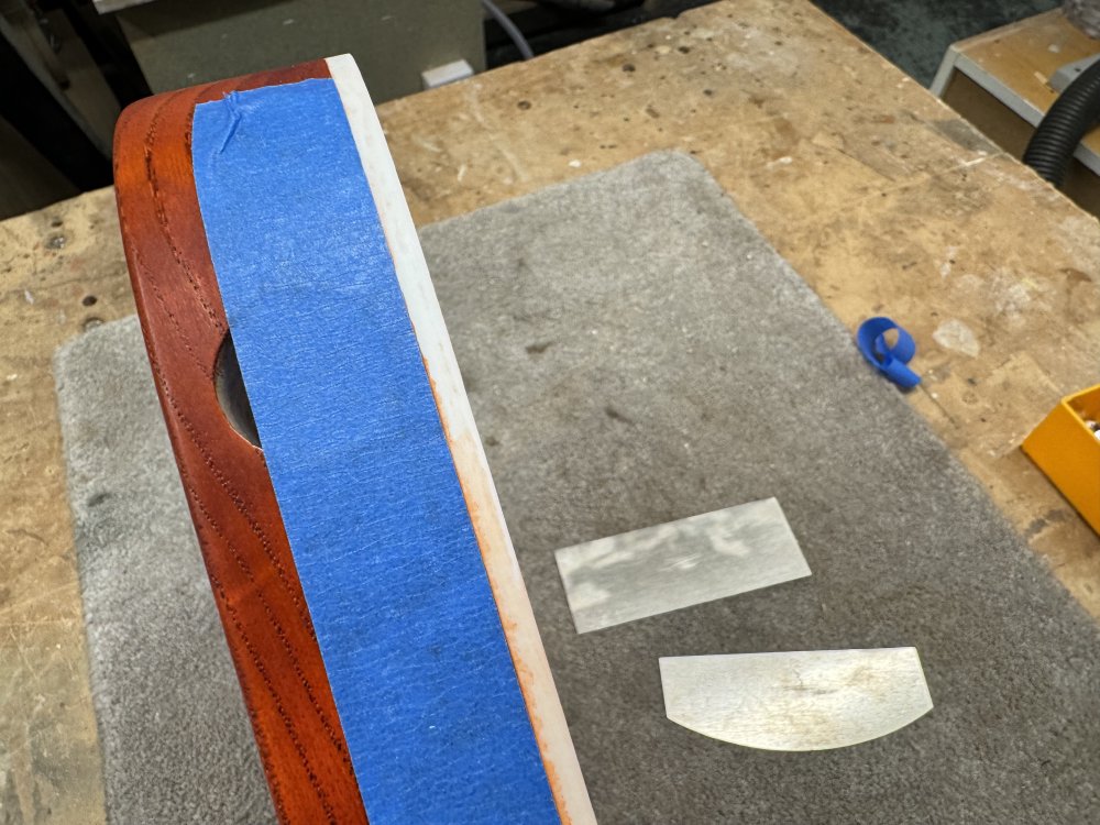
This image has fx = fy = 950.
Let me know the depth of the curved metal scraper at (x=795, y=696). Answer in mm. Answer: It's about 408 mm away.
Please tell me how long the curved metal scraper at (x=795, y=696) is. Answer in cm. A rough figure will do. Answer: I make the curved metal scraper at (x=795, y=696) about 11 cm.
